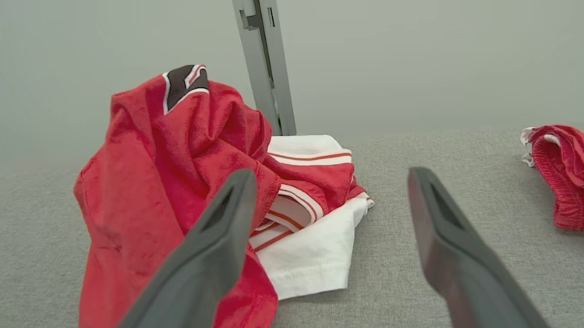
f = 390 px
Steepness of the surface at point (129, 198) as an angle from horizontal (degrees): 55 deg
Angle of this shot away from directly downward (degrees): 60 deg
